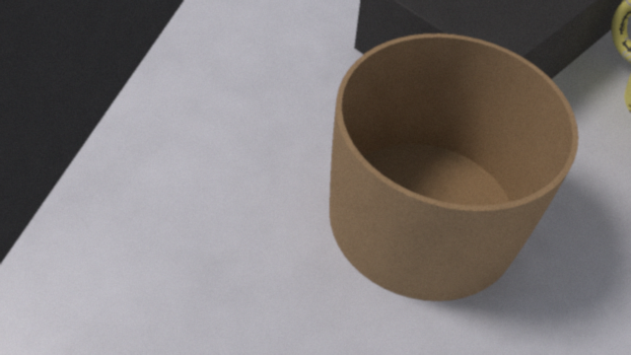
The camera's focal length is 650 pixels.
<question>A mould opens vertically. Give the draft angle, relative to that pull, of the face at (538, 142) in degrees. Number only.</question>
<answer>1</answer>
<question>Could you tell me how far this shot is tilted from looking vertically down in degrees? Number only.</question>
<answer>38</answer>
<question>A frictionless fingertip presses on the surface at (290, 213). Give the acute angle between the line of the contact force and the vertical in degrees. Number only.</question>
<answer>0</answer>
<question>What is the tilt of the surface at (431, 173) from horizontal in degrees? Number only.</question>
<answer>0</answer>
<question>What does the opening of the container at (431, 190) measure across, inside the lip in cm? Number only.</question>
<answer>11.1</answer>
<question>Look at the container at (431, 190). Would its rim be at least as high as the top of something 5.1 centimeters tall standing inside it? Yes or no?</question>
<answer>yes</answer>
